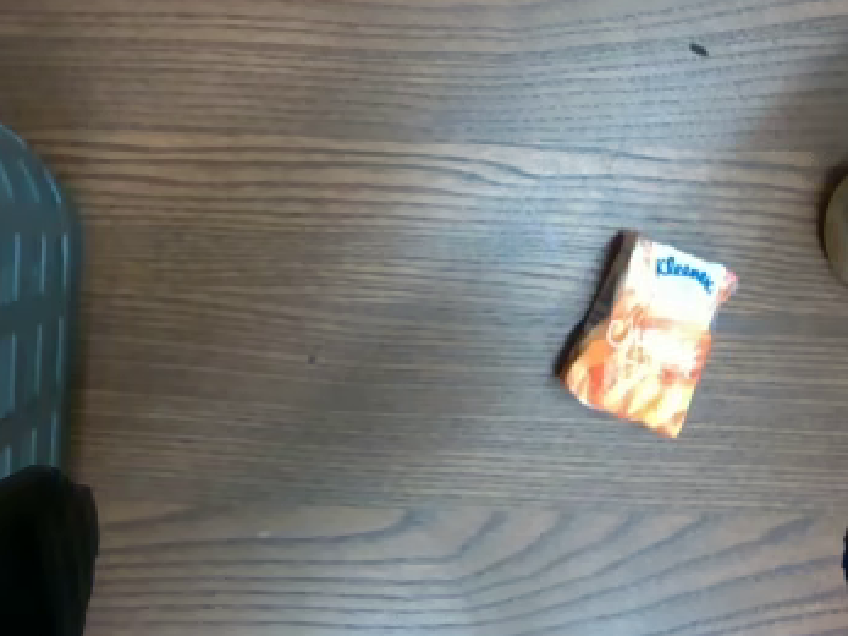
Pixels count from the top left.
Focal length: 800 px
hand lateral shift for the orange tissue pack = right by 2.9 in
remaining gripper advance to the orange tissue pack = 8.0 in
